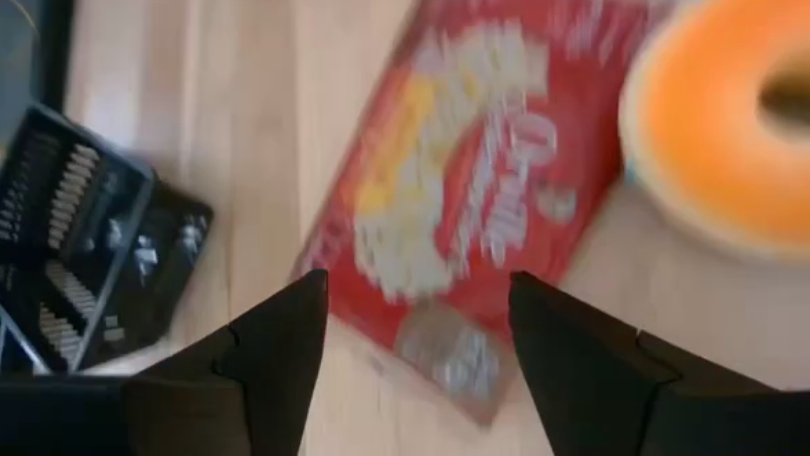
Prompt: how far is the black basket at (87, 241) off the gripper centerline, left or right?
Response: Left by 8.6 inches.

Prompt: Calculate the gripper-frame translation, excluding approach, that aligns the gripper with the donut at (715, 131).
Response: Right by 3.4 inches, up by 1.4 inches.

Prompt: The red packet at (482, 168), relative to the gripper: left side or right side?
Response: Right.

Prompt: In the gripper frame, how far must I translate up or down so I'm aligned with the red packet at (482, 168)?
Response: Up by 0.4 inches.

Prompt: How far forward must the end effector still travel before its fingertips come level with the black basket at (87, 241)?
Response: 7.6 inches.

